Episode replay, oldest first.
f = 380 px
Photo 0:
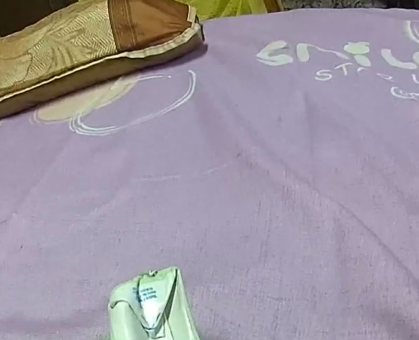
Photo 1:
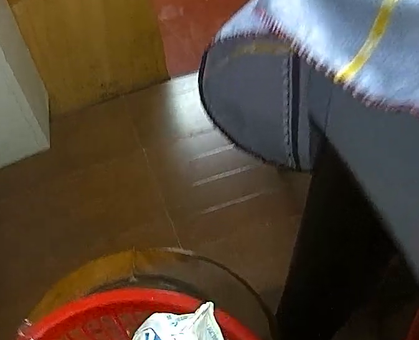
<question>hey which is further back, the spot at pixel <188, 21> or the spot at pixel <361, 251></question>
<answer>spot at pixel <188, 21></answer>
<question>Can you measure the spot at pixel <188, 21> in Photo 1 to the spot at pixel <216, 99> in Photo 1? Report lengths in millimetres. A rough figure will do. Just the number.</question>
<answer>2170</answer>
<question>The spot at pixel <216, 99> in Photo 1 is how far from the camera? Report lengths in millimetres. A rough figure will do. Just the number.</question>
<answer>230</answer>
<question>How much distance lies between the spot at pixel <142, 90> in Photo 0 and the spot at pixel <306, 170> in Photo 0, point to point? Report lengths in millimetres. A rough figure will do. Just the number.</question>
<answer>250</answer>
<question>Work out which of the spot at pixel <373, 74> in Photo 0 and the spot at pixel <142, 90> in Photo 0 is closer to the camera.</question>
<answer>spot at pixel <373, 74> in Photo 0</answer>
